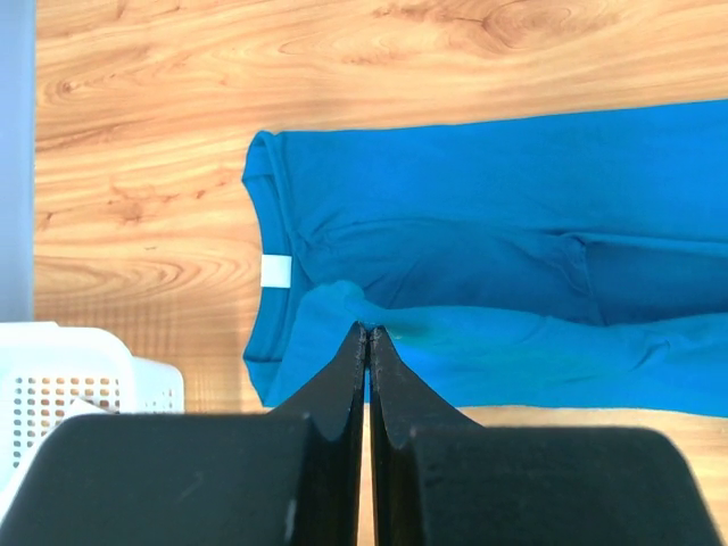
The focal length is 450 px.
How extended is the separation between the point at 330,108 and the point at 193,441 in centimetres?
36.1

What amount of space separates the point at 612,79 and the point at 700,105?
5.9 cm

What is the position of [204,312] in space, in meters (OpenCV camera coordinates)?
(-0.141, 0.030, 0.374)

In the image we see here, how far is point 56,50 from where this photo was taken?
1.385ft

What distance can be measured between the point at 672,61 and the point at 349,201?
9.85 inches

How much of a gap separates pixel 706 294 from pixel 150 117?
1.514 ft

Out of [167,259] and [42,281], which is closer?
[167,259]

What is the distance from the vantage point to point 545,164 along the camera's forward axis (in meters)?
0.321

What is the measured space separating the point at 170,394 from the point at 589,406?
30.7 cm

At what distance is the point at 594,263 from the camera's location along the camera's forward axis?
309 mm

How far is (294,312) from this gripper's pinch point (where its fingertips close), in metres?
0.211

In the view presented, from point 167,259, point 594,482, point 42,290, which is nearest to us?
point 594,482

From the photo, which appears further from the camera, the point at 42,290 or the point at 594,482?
the point at 42,290

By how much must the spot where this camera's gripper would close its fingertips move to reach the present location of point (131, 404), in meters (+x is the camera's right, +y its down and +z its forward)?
(-0.144, 0.057, 0.116)

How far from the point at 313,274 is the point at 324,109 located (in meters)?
0.136

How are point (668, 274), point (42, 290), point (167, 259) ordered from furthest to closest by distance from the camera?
point (42, 290) → point (167, 259) → point (668, 274)

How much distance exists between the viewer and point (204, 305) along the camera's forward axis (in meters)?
0.374

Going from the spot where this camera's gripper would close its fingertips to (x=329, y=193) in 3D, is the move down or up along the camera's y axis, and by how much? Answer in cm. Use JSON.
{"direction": "up", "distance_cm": 8.5}

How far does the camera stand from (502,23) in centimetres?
33.6

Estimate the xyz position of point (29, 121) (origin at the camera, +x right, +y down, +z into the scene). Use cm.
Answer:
(-33.4, -15.1, 42.7)

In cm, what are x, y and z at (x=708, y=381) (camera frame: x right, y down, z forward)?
(21.3, 6.7, 27.8)

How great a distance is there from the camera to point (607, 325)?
304 millimetres

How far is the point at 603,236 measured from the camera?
30.3 centimetres

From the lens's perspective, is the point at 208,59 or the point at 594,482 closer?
the point at 594,482

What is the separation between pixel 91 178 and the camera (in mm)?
405

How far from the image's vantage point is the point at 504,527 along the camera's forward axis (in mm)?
29

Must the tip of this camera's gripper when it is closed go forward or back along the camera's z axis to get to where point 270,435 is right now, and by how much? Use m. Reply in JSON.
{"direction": "back", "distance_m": 0.116}
